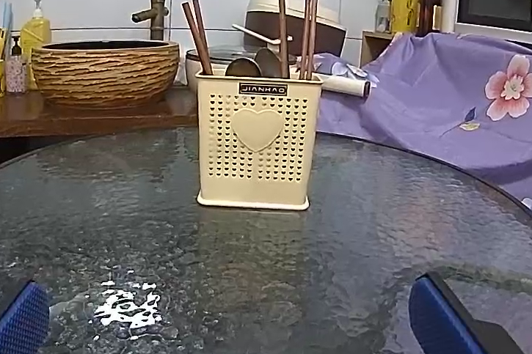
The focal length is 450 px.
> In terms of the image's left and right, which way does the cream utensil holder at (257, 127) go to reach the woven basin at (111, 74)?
Left.
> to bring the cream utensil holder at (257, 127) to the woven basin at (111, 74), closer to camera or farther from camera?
Farther.
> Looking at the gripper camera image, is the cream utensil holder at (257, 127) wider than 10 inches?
No.
